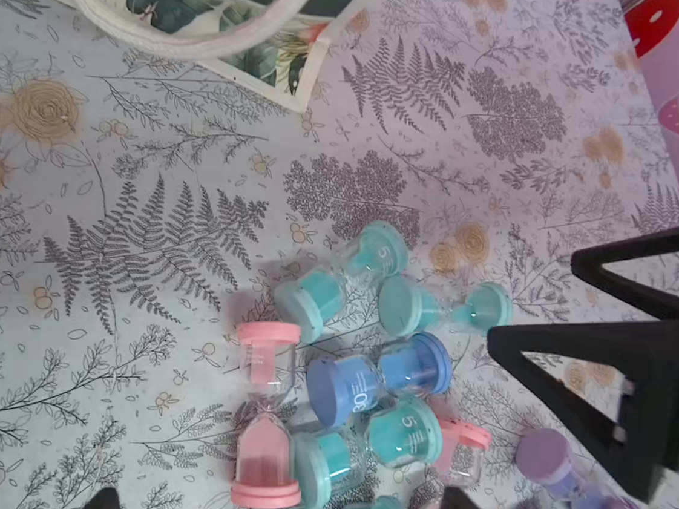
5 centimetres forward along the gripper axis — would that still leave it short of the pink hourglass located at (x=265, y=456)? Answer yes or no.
Yes
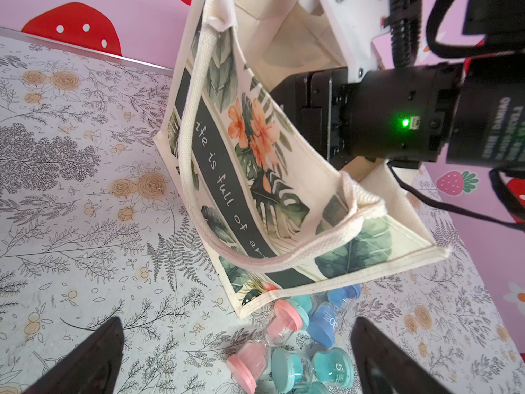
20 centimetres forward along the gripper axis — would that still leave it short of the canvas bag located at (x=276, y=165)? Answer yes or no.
No
